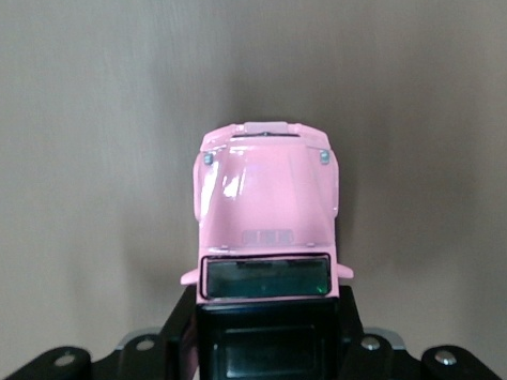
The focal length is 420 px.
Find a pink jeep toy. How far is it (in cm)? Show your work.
Pixel: (265, 177)
Opposite edges: (259, 122), (267, 299)
Apparent span = sqrt((267 - 259)^2 + (299 - 122)^2) = 177 px
Real span: about 5.7 cm
Distance = focal length * real span / apparent span = 420 * 5.7 / 177 = 13.5 cm
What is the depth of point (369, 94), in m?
0.166
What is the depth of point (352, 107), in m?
0.166
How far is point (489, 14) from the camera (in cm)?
16.8
